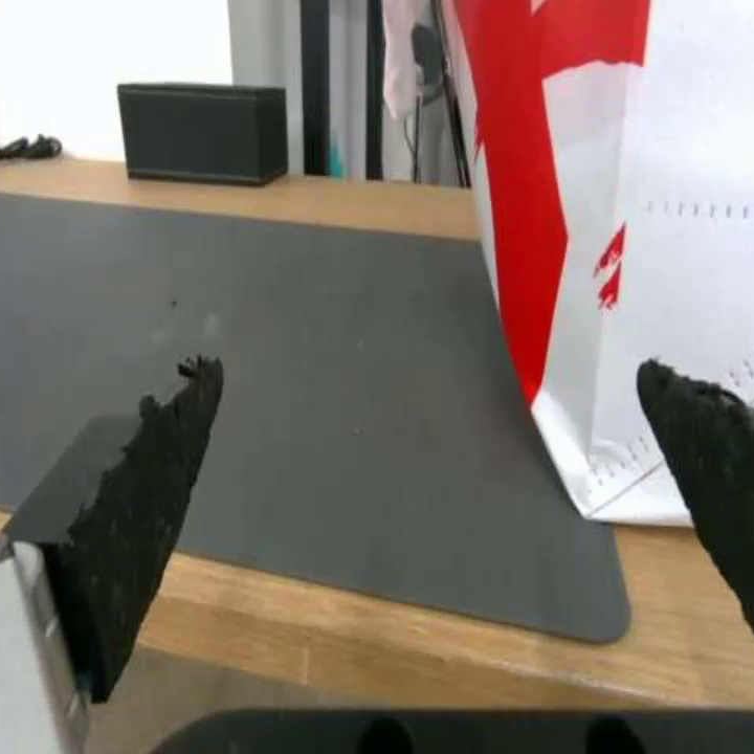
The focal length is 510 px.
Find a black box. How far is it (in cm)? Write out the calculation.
Location: (186, 132)
Edges: (123, 130), (286, 137)
Span in pixels = sqrt((286 - 123)^2 + (137 - 130)^2) = 163 px
True span: about 22.8 cm
Distance = focal length * true span / span in pixels = 510 * 22.8 / 163 = 71.3 cm
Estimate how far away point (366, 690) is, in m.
0.19
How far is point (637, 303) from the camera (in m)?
0.18
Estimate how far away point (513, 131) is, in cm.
19.3
